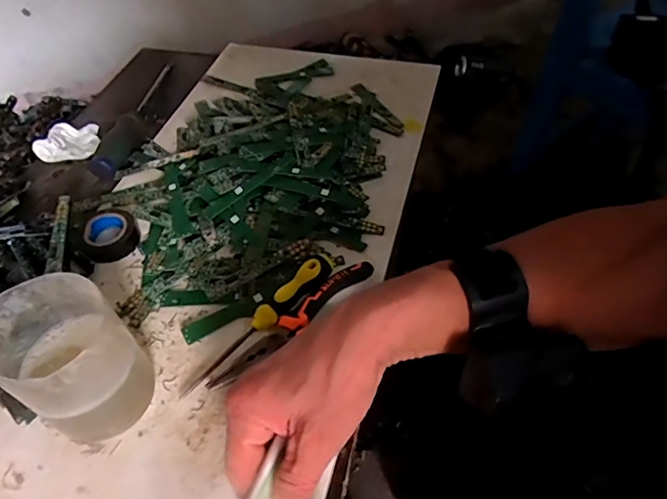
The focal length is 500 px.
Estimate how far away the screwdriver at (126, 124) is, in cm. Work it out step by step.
Edge pixels: (171, 69), (88, 162)
True size parallel to the image plane ≈ 14.9 cm
Size in pixels = sqrt((171 - 88)^2 + (162 - 69)^2) = 125 px
Depth = focal length * true size / size in pixels = 500 * 14.9 / 125 = 59.6 cm
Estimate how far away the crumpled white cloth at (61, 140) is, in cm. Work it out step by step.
Edge pixels: (31, 146), (100, 139)
True size parallel to the image plane ≈ 7.9 cm
Size in pixels = sqrt((100 - 31)^2 + (146 - 139)^2) = 69 px
Depth = focal length * true size / size in pixels = 500 * 7.9 / 69 = 57.2 cm
